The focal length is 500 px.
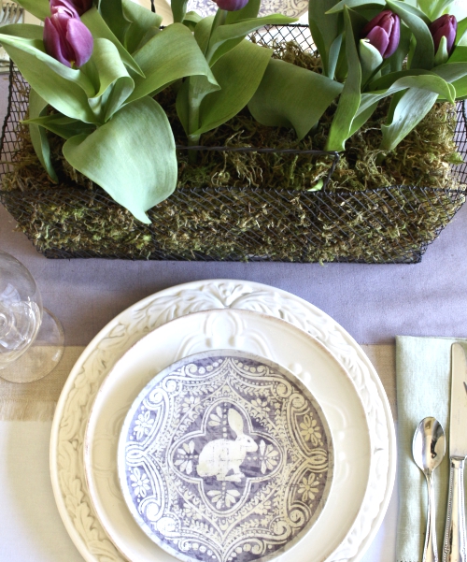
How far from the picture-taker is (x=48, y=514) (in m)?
0.47

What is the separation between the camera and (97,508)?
42cm

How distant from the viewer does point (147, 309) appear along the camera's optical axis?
0.49 m

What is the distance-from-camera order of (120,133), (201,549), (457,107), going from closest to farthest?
(120,133)
(201,549)
(457,107)

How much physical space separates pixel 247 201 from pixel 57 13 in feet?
0.65

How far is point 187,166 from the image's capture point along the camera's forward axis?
0.42m

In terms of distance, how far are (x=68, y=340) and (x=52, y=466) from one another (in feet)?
0.42

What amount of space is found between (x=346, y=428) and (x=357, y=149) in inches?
9.8

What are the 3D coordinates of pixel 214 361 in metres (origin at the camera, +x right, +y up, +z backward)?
(-0.02, -0.07, -0.46)

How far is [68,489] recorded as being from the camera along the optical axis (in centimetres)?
45

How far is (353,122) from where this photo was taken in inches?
15.4

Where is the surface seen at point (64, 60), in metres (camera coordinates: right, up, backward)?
(-0.10, 0.13, -0.29)

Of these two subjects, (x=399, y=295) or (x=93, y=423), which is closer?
(x=93, y=423)

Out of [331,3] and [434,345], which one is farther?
[434,345]

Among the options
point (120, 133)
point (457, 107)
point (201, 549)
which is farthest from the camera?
point (457, 107)

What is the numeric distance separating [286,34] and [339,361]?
37 centimetres

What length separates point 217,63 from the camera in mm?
392

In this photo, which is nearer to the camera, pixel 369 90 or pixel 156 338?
pixel 369 90

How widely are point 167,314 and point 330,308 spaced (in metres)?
0.18

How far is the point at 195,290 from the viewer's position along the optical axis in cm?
51

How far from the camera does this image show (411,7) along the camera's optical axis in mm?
342

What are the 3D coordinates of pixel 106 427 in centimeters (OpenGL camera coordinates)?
(-11, -13, -45)

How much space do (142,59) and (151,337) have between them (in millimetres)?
236
